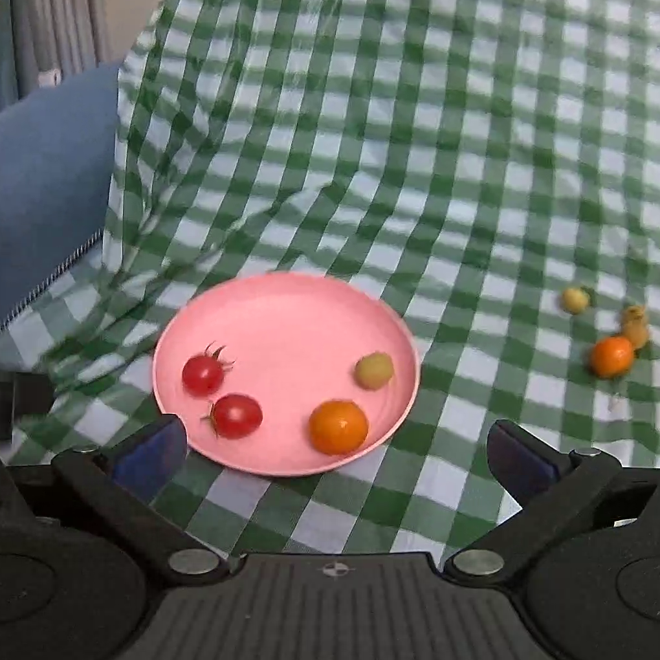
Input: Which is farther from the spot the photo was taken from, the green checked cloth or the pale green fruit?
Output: The green checked cloth.
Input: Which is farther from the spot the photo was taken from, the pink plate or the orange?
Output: The pink plate.
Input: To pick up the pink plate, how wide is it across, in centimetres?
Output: 20.0 centimeters.
